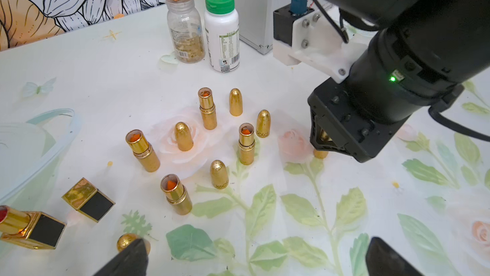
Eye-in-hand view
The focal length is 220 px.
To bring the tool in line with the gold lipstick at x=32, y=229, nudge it left.
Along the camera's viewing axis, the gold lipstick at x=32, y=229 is 19.7 centimeters out.
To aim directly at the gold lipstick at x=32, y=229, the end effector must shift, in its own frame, down.
